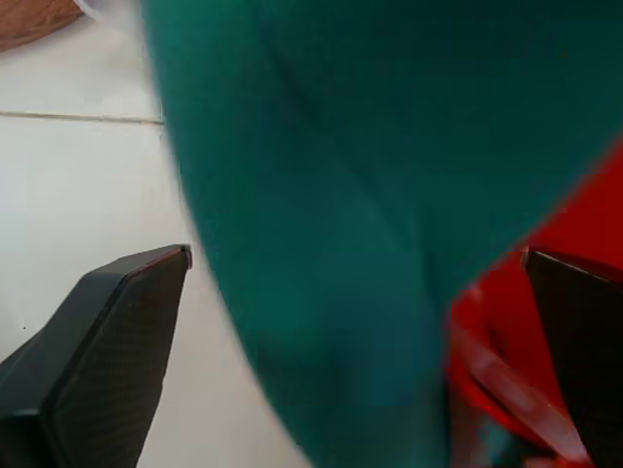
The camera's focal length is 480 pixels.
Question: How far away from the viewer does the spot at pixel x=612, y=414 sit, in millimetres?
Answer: About 72 millimetres.

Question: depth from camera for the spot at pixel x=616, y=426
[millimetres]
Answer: 71 millimetres.

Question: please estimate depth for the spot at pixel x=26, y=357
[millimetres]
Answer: Around 63 millimetres.

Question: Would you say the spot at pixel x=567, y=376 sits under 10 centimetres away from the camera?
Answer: yes

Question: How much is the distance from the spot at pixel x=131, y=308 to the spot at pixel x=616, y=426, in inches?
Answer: About 3.0 inches, straight-line.

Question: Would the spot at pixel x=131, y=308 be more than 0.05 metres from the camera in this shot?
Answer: yes

